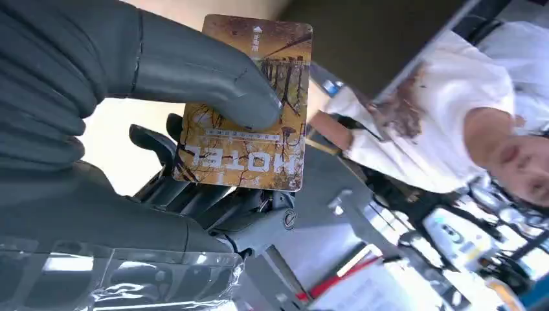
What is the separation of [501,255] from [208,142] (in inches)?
78.85

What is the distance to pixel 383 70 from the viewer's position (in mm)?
254

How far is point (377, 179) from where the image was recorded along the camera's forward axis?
195.0 cm

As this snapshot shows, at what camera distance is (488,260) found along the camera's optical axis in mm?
1528

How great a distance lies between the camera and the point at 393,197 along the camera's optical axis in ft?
6.041

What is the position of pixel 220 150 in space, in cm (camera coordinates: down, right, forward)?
(-0.3, -2.3, 11.9)

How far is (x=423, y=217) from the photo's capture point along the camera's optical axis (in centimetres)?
171.0

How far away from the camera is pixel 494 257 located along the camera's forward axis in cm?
151.8

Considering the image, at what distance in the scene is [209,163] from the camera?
4.64 inches

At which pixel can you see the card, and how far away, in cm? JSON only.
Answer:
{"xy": [246, 159], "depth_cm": 11.9}

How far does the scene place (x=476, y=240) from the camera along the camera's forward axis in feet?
5.062

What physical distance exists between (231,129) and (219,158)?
13 mm

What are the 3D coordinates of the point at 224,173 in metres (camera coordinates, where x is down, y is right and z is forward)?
(0.007, -0.021, 0.118)
